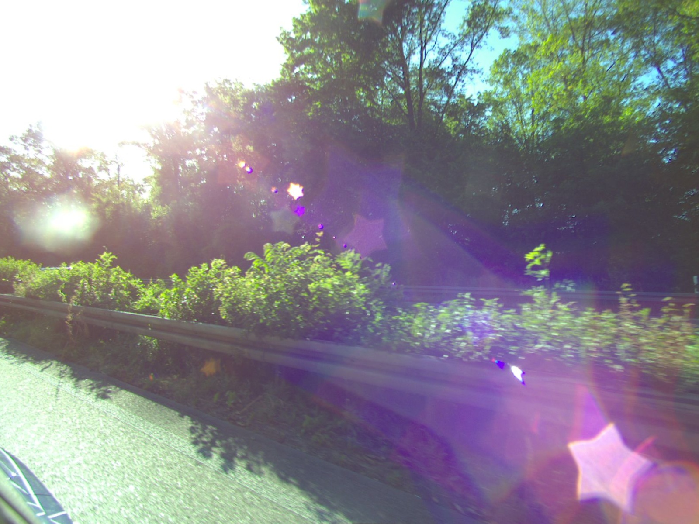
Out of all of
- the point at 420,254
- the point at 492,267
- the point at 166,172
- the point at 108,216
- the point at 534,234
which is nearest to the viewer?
the point at 534,234

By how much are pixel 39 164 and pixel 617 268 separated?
3526 inches

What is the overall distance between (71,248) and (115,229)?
9763 millimetres

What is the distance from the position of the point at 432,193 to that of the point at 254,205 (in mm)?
31961

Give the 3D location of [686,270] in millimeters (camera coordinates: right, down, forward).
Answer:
(12947, 310, 16237)

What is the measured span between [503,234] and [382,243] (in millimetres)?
6611

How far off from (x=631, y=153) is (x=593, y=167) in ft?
5.21

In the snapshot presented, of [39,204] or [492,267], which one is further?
[39,204]

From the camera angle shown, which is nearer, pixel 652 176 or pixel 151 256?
pixel 652 176

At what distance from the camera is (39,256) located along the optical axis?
61.7 meters

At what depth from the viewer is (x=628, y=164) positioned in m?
16.1

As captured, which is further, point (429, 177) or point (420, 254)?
point (420, 254)

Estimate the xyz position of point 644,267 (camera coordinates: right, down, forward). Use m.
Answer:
(12.16, 0.20, 17.49)

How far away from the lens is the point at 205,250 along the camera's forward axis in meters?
37.1

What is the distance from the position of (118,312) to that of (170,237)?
1407 inches

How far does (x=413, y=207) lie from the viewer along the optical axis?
24.5m

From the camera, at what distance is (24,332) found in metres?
10.2

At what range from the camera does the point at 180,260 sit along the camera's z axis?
131ft

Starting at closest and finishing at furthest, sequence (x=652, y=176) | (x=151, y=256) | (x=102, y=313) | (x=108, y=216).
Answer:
(x=102, y=313)
(x=652, y=176)
(x=151, y=256)
(x=108, y=216)

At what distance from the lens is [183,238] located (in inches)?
1626

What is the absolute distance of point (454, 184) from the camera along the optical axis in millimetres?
20927

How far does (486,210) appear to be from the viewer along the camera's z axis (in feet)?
68.4

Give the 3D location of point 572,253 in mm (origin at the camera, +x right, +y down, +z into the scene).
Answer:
(9725, -386, 18637)
